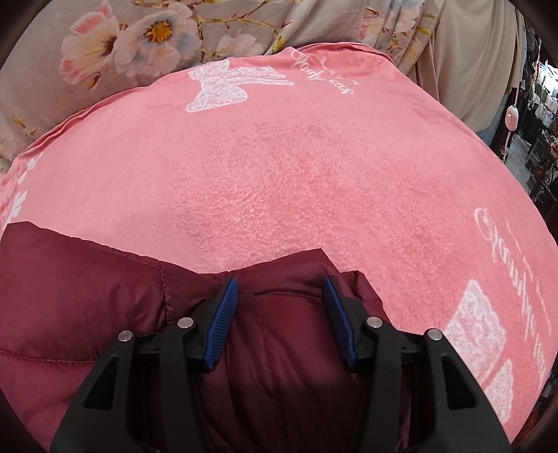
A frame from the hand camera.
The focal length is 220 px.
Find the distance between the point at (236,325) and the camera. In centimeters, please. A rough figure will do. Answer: 11
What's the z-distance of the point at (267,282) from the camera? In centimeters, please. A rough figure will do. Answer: 13
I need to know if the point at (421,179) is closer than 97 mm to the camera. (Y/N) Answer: N
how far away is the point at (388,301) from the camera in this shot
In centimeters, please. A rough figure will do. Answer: 13
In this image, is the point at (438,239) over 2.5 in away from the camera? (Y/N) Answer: Y
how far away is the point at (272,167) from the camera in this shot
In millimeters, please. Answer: 208
